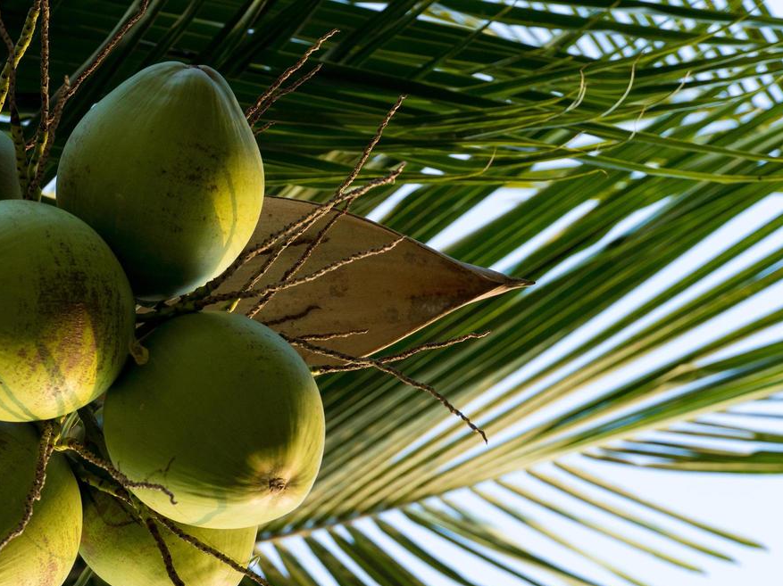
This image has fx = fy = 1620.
Question: In the real world, how wide is the brown dried leaf located at column 358, row 284?
Answer: The brown dried leaf located at column 358, row 284: about 14 centimeters.

Question: Let's figure out how wide the green coconut located at column 165, row 176 is.
Answer: Approximately 18 centimeters.

Question: What distance separates the bunch of green coconut located at column 73, row 365 from the green coconut located at column 165, row 176?
Answer: Best guess: 20 centimeters.

